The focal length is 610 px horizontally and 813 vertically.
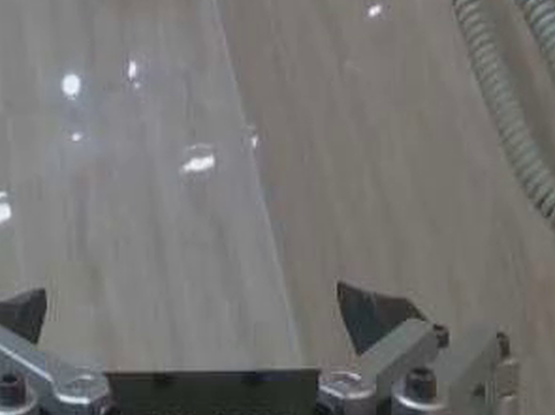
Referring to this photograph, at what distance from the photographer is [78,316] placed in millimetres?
741

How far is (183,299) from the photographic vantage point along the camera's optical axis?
2.548ft

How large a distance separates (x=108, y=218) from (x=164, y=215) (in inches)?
2.91

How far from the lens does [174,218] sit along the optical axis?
80.1cm

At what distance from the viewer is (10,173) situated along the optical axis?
774 mm

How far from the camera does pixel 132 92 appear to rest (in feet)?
2.742

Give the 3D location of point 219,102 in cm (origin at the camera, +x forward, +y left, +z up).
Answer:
(85.4, 8.2, 11.1)

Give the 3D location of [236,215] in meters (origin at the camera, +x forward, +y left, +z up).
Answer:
(0.813, 0.055, -0.006)

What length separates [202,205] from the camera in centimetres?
81.4

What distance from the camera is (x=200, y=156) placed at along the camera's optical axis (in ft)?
2.721

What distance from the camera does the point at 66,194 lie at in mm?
782

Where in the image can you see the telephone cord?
(503, 55)

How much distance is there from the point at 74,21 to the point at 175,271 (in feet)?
1.041
